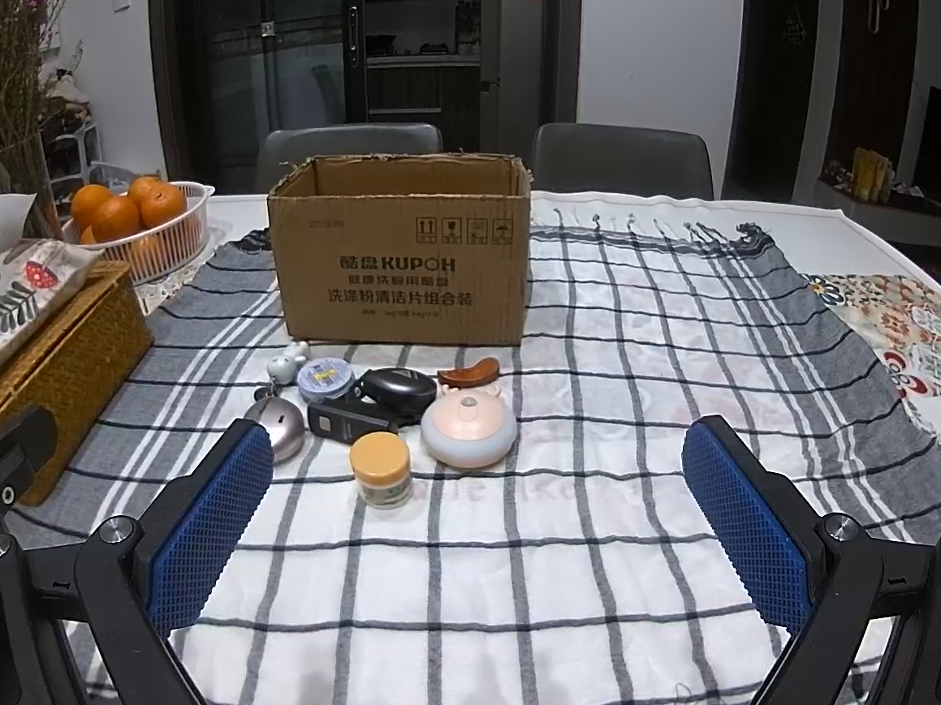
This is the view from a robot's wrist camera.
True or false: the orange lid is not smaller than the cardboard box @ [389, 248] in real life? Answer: False.
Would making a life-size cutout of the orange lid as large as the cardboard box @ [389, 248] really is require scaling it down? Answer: No.
